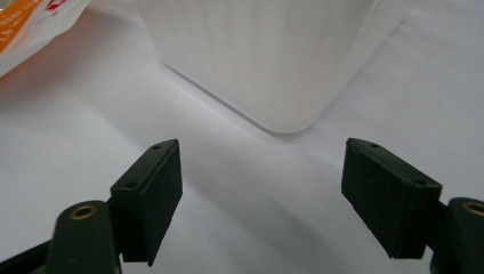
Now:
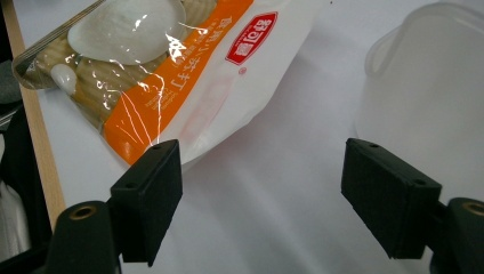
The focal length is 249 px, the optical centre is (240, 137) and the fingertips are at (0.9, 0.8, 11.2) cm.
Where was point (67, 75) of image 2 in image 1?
out of view
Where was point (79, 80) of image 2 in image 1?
out of view
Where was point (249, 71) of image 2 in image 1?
[60, 12]
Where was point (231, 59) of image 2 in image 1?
[48, 9]
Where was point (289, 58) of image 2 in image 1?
out of view
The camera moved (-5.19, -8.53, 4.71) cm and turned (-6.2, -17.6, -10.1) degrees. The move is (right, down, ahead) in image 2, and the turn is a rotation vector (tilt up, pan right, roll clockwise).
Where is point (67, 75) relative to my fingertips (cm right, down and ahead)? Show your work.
In image 1: out of view, so can't triangulate
Estimated depth ≈ 17.0 cm
Right of the camera ≈ -12.0 cm
Down from the camera ≈ -4.3 cm
Offset = (right, down, depth) - fingertips = (-12.0, -4.3, 17.0) - (0.9, 0.8, 11.2) = (-12.9, -5.1, 5.8) cm
Between the fingers? no
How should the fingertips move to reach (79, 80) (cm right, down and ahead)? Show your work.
In image 1: out of view, so can't triangulate
Estimated depth ≈ 16.8 cm
Right of the camera = (x - centre x) * depth / focal length = (79 - 240) * 16.8 / 249 = -10.9 cm
Down from the camera = (y - centre y) * depth / focal length = (80 - 137) * 16.8 / 249 = -3.8 cm
Offset = (right, down, depth) - fingertips = (-10.9, -3.8, 16.8) - (0.9, 0.8, 11.2) = (-11.8, -4.6, 5.6) cm
Between the fingers? no
